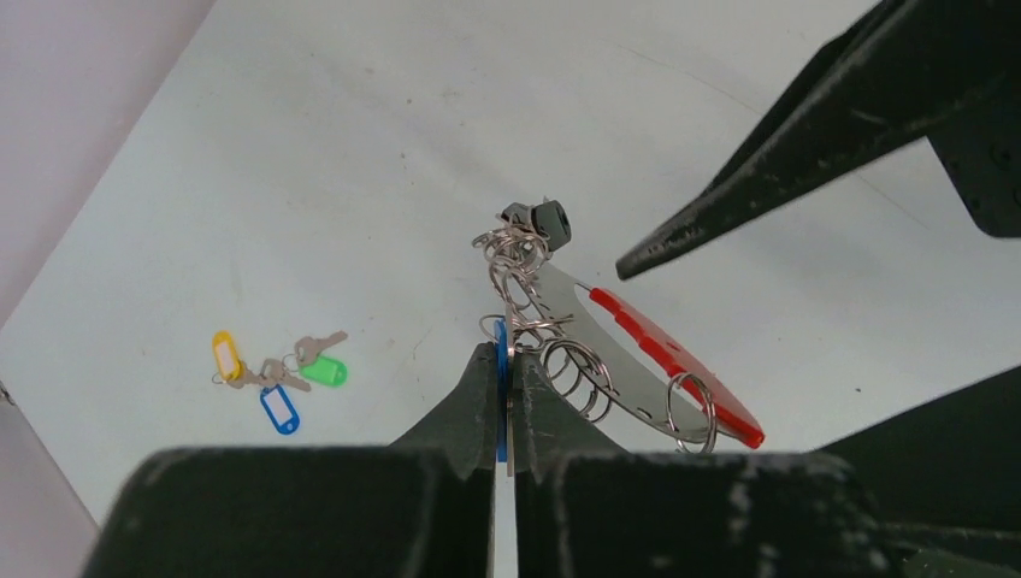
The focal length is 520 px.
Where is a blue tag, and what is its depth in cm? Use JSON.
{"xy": [278, 406], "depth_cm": 45.9}
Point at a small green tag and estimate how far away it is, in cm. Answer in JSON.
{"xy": [328, 372], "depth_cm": 44.7}
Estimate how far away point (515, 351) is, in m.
0.133
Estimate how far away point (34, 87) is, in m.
0.457
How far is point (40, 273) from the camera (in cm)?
56.2
